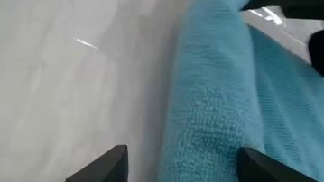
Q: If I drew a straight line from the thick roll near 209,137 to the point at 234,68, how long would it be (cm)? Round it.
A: Approx. 4 centimeters.
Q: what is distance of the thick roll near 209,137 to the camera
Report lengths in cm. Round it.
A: Approx. 11 centimeters.
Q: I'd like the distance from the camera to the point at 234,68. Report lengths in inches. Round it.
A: Approx. 5 inches.
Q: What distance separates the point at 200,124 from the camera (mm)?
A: Approx. 117 millimeters.
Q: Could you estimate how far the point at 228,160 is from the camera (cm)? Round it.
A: Approx. 11 centimeters.
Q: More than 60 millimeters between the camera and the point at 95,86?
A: Yes.
